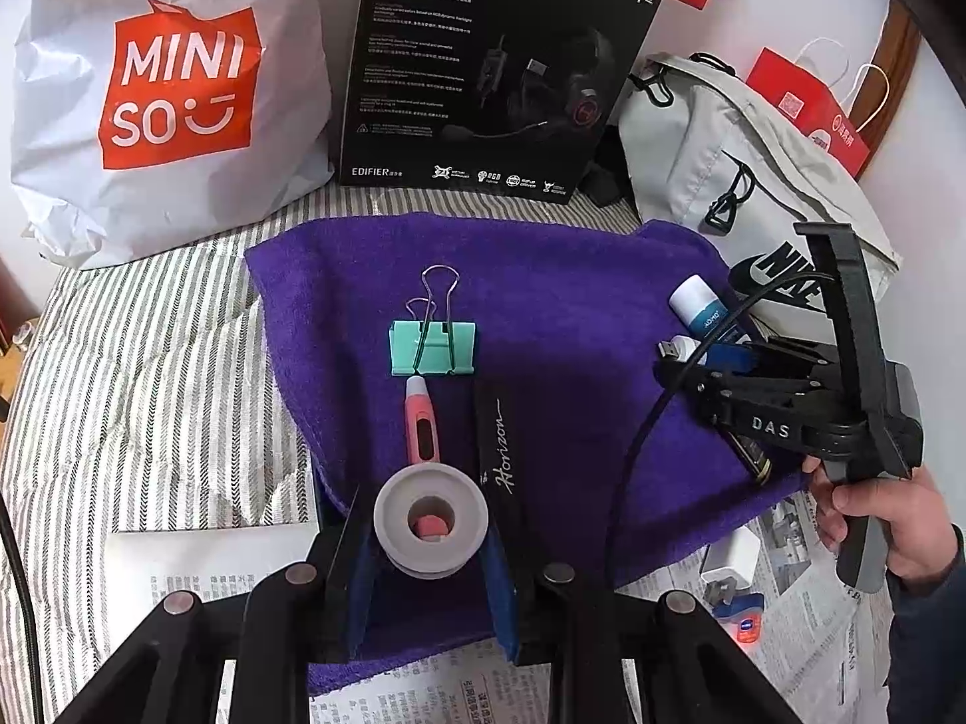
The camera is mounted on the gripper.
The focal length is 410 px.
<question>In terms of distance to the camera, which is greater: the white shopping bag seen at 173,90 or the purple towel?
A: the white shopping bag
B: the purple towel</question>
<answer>B: the purple towel</answer>
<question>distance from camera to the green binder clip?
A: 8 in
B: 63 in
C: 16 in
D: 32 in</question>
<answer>A: 8 in</answer>
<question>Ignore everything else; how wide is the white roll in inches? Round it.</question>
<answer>1 in</answer>
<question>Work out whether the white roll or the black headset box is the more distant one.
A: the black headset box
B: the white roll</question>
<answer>A: the black headset box</answer>
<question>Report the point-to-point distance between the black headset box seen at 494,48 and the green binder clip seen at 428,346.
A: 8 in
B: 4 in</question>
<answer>A: 8 in</answer>
